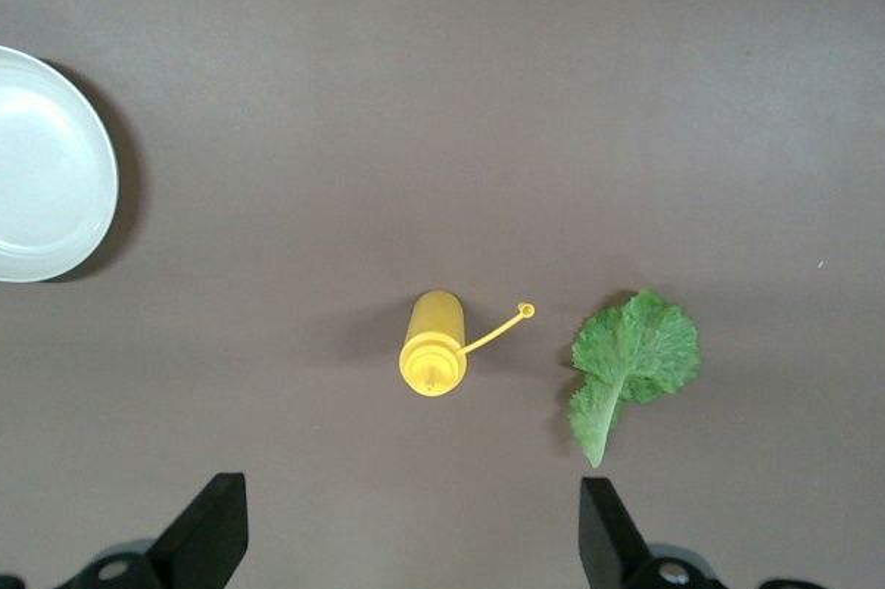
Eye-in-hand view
Question: Compute the distance along the gripper's forward axis from the finger tips to the yellow squeeze bottle. Answer in m.
Answer: about 0.230 meters

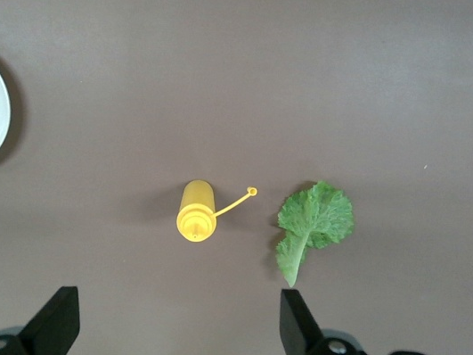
Question: Compute the distance along the gripper's forward axis from the finger tips to the yellow squeeze bottle. Answer in m.
Answer: about 0.239 meters

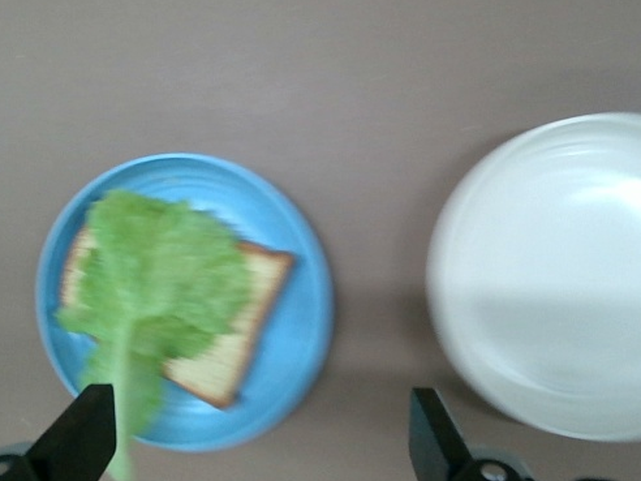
Question: Compute the distance along the gripper's forward axis from the finger tips to the blue plate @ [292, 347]. Answer in m.
Answer: about 0.166 meters

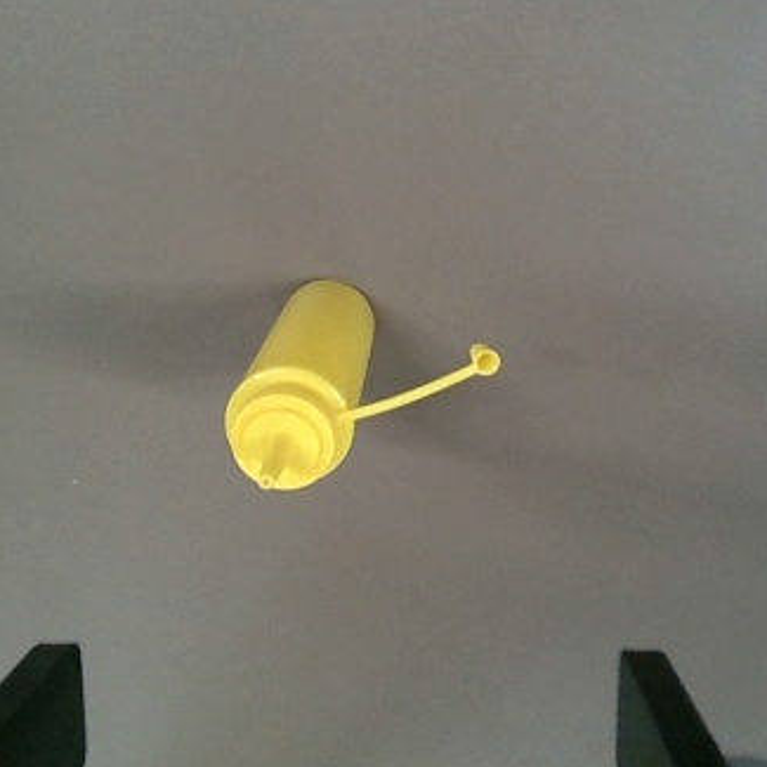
Question: Compute the distance along the gripper's forward axis from the finger tips to the yellow bottle. Answer in m.
Answer: about 0.164 meters

